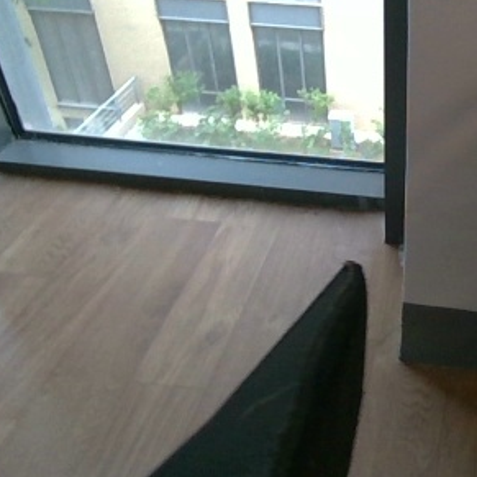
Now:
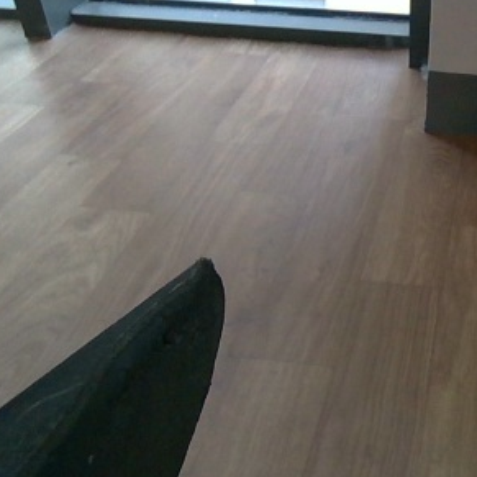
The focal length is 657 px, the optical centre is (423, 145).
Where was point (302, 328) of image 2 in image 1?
hidden
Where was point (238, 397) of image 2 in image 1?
hidden
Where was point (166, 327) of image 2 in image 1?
on the gripper
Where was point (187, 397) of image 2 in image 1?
on the gripper
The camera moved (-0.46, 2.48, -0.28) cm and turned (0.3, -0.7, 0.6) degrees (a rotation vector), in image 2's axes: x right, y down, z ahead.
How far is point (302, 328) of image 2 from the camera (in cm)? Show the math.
In image 1: hidden, so can't triangulate
Depth ≈ 76.9 cm
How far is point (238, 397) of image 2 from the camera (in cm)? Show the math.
In image 1: hidden, so can't triangulate
Depth ≈ 69.3 cm
